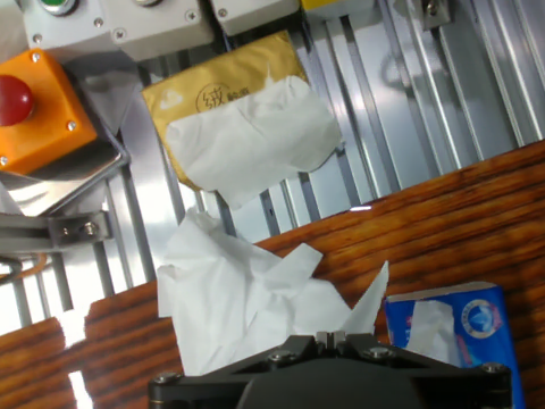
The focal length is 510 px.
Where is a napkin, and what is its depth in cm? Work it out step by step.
Location: (266, 136)
Opposite edges: (186, 174), (325, 104)
Size in the image = √((325 − 186)² + (174 − 104)²) = 156 px
Real size ≈ 12.9 cm
Depth = focal length × real size / size in the image = 510 × 12.9 / 156 = 42.2 cm
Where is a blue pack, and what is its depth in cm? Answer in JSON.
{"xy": [484, 339], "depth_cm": 41.1}
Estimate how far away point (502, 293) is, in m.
0.418
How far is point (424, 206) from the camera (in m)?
0.472
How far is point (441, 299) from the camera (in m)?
0.419
